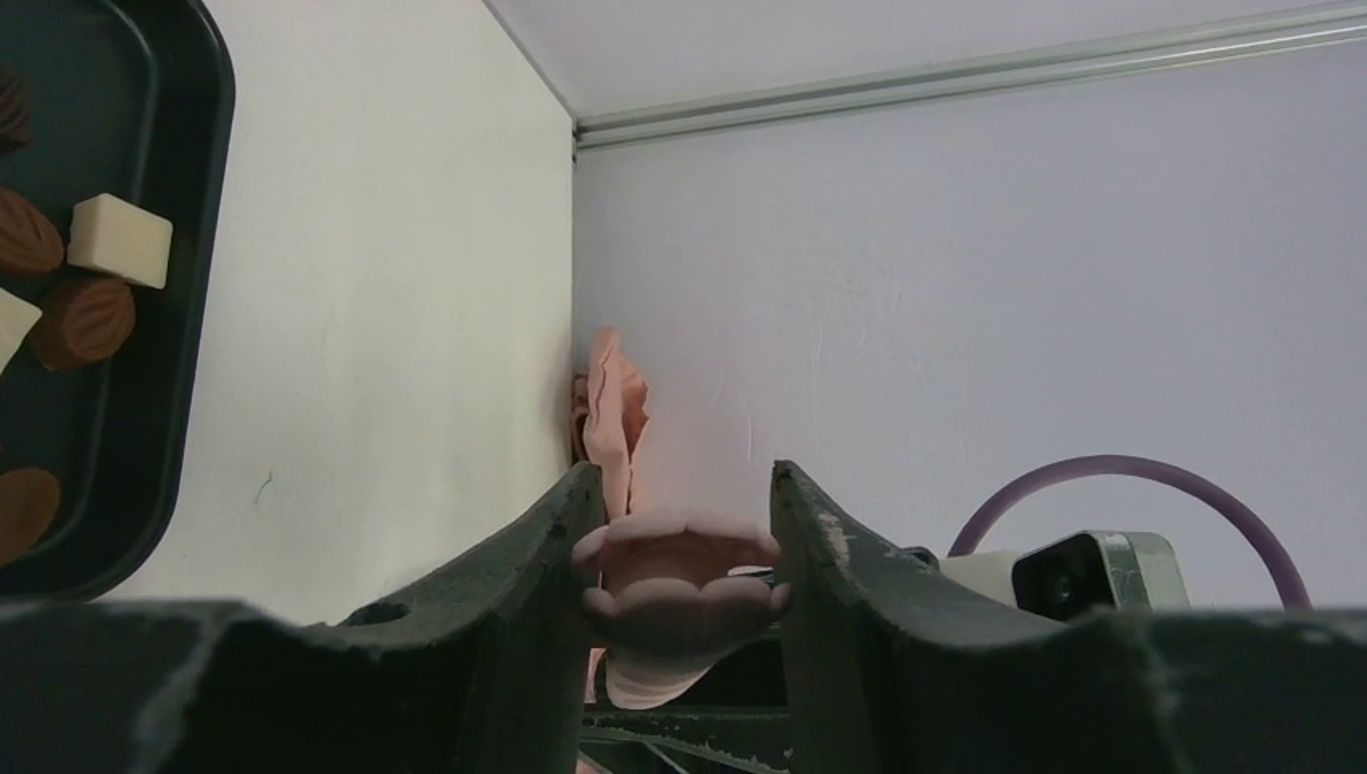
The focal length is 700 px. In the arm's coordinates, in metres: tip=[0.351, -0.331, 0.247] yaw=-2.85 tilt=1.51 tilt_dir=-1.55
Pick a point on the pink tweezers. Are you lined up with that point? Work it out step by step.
Pink tweezers: at (677, 589)
Going straight down, the gripper lands: left of the picture
Gap right in the picture ≈ -0.030 m, after correcting for the viewing angle (in raw pixels, the point is right of the landing spot)
Gap up in the picture ≈ -0.028 m
Picture right, in the arm's axes = (cos(yaw), sin(yaw)) = (cos(-2.85), sin(-2.85)) = (-0.958, -0.287)
Picture up, in the arm's axes = (-sin(yaw), cos(yaw)) = (0.287, -0.958)
Move = gap right · picture right + gap up · picture up = -0.030 · (-0.958, -0.287) + (-0.028) · (0.287, -0.958) = (0.021, 0.035) m
New position = tip + move = (0.351, -0.331) + (0.021, 0.035) = (0.372, -0.296) m
Length of the move = √(0.021² + 0.035²) = 0.041 m
Lined up (within 0.02 m)? 0.041 ≥ 0.02, so no
